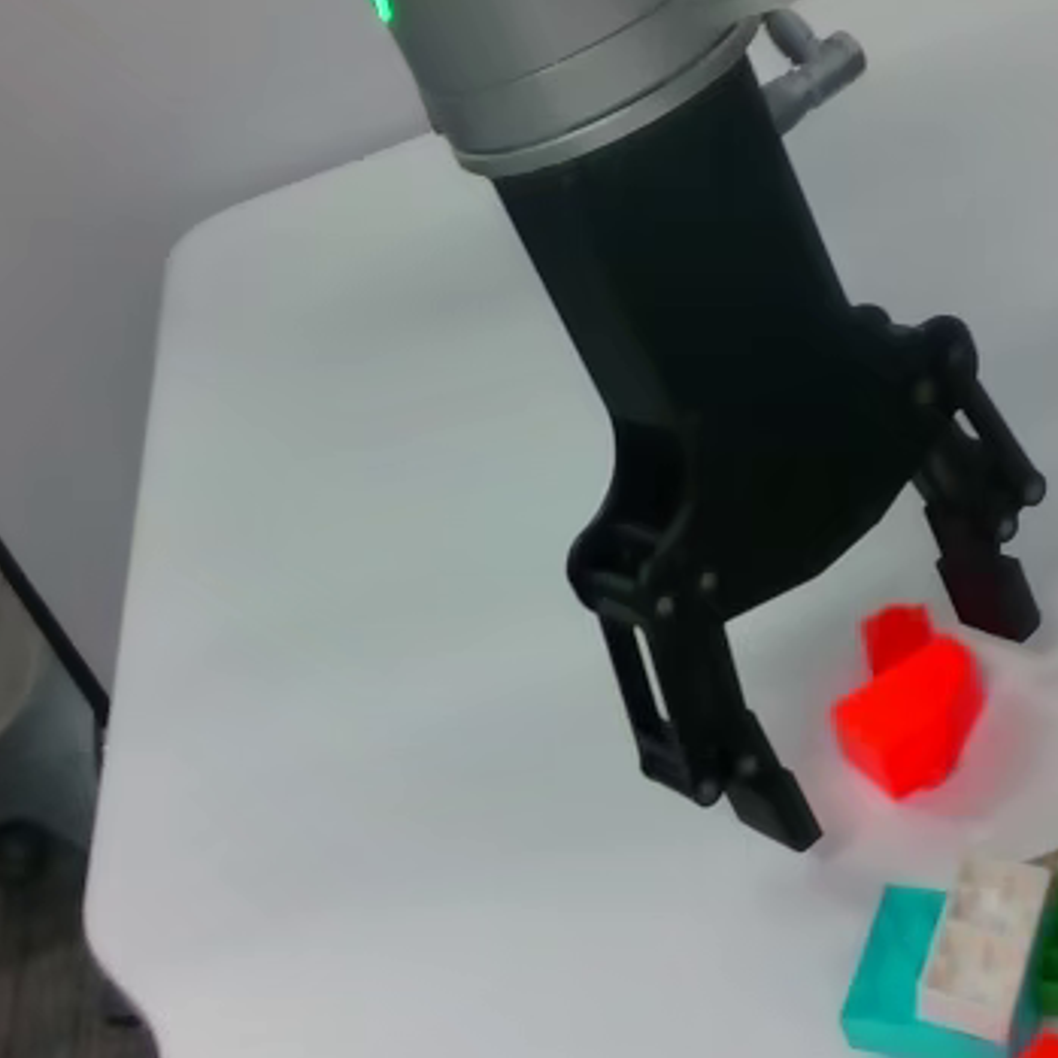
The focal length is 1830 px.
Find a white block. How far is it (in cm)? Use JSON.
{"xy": [971, 977], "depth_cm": 31.8}
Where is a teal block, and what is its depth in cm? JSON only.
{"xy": [877, 1017], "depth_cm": 32.9}
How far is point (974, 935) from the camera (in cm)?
32.4
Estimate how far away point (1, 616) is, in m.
2.062
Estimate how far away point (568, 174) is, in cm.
29.4
